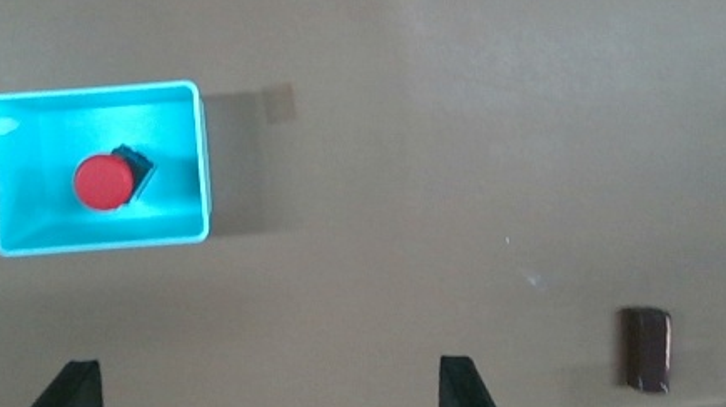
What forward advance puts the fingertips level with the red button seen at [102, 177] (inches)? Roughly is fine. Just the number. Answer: 10
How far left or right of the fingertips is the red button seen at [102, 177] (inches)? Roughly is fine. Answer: 5 to the left
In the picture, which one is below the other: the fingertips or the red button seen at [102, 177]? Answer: the fingertips
